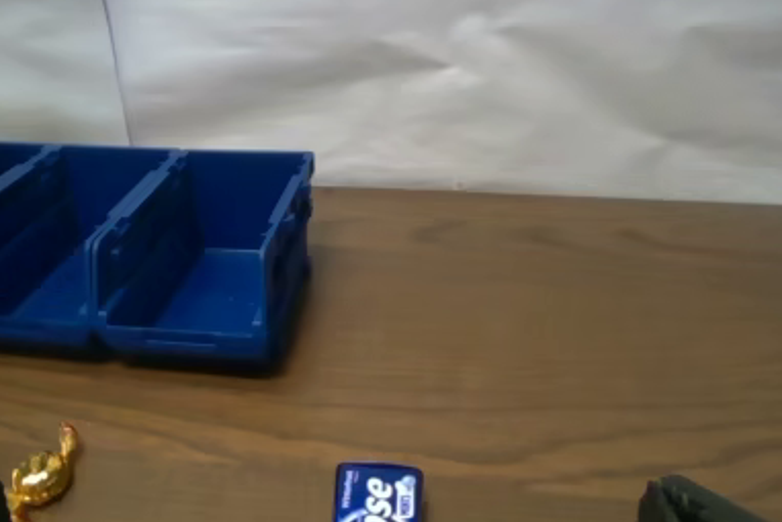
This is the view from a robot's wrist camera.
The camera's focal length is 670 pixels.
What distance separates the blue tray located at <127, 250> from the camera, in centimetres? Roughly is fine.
40
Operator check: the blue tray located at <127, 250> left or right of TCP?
left
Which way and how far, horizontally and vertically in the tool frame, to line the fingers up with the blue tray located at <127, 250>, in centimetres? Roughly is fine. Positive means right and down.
[-13, 10]
